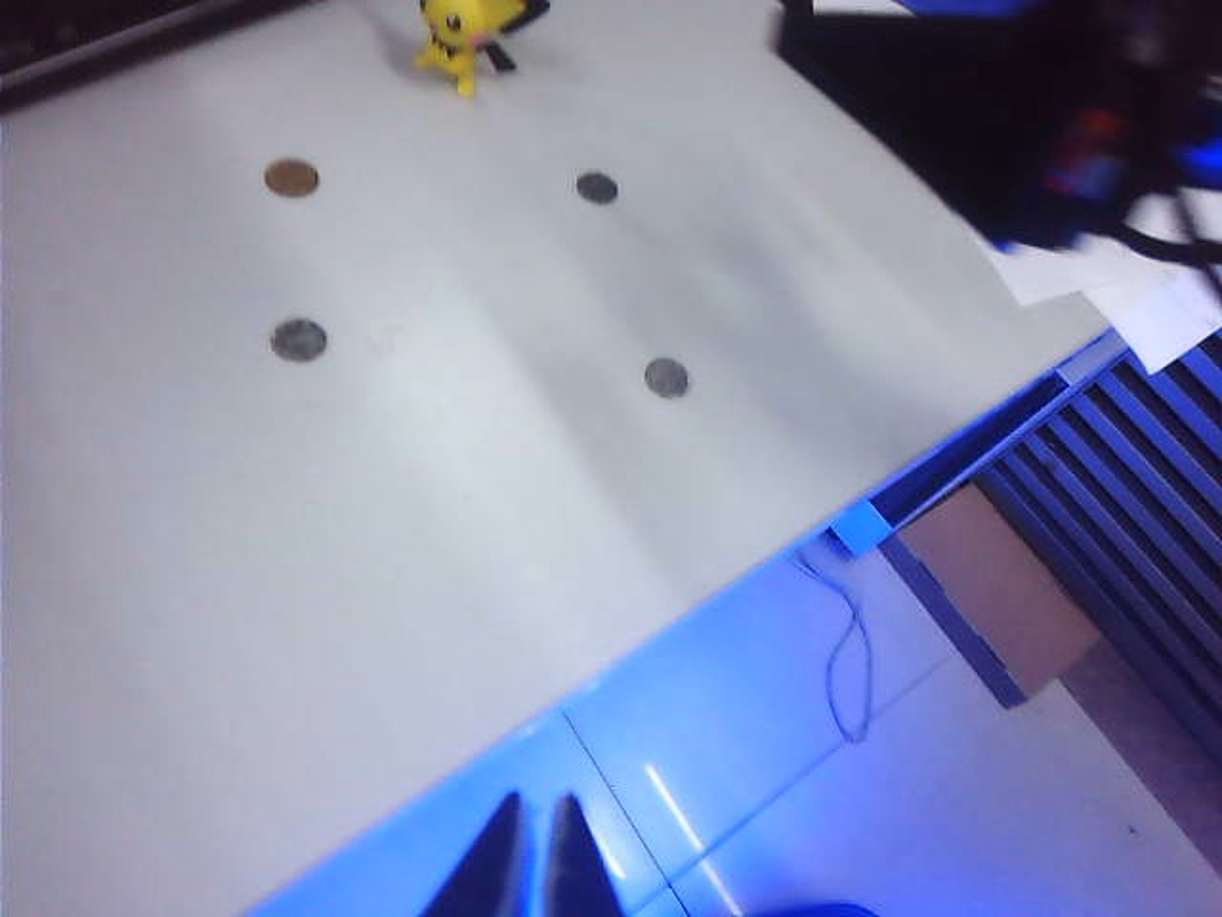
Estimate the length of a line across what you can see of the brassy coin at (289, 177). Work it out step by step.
True size: about 2.0 cm
Opposite edges: (264, 177), (317, 177)
Size in pixels = 317 - 264 = 53 px
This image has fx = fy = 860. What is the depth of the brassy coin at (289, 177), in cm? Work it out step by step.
Distance = focal length * true size / size in pixels = 860 * 2.0 / 53 = 32.5 cm
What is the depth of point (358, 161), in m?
0.366
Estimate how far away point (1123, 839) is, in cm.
106.7
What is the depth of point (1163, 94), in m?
0.201
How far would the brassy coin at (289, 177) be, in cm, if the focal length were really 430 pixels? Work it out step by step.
Distance = focal length * true size / size in pixels = 430 * 2.0 / 53 = 16.2 cm
